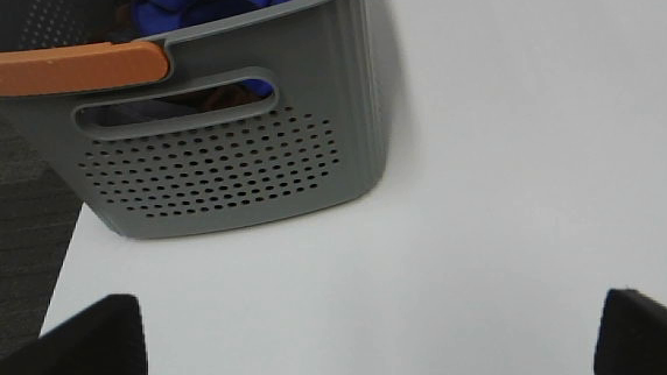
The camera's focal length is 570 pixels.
If the gripper needs to reach the orange handle at (82,65), does it go left or right from the camera's viewpoint? left
Is the orange handle at (82,65) lost if only the left half of the frame is kept? no
